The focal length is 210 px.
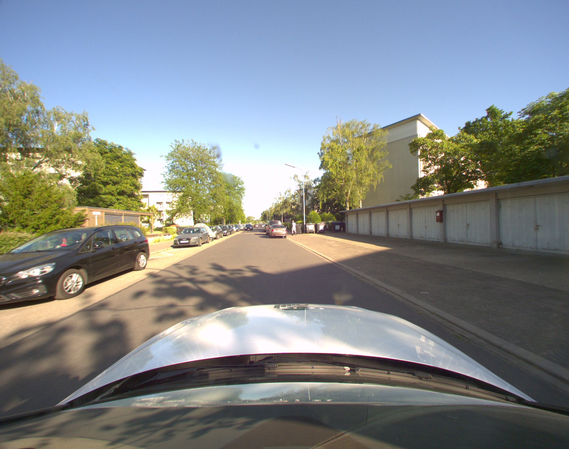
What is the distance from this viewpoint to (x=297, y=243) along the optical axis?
16.6m

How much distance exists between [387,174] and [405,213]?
21013 mm

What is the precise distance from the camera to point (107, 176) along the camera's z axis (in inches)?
1123

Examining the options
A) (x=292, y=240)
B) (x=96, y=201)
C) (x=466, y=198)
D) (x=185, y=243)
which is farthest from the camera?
(x=96, y=201)

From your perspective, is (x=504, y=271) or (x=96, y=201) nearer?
(x=504, y=271)

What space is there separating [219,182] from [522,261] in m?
42.5

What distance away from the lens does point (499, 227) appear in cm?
989

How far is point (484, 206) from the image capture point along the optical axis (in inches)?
415

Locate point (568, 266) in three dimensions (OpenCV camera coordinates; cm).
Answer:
(826, 126, 628)

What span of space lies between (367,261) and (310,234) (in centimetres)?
1717

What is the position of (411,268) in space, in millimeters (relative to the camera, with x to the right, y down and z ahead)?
(3805, 1390, 6592)

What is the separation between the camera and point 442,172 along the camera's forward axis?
1989 cm

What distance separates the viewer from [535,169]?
48.5ft

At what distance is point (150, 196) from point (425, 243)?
78687 millimetres

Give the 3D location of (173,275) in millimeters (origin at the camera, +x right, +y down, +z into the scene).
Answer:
(-3554, 1610, 6608)

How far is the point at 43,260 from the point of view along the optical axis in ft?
14.7

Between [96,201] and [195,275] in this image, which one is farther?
[96,201]

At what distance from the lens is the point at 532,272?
5.63 metres

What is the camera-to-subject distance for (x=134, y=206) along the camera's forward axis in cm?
3159

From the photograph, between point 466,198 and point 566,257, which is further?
point 466,198

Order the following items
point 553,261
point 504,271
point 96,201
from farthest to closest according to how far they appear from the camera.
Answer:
point 96,201 → point 553,261 → point 504,271

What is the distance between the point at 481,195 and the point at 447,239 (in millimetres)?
3092

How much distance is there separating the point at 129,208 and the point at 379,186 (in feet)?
125
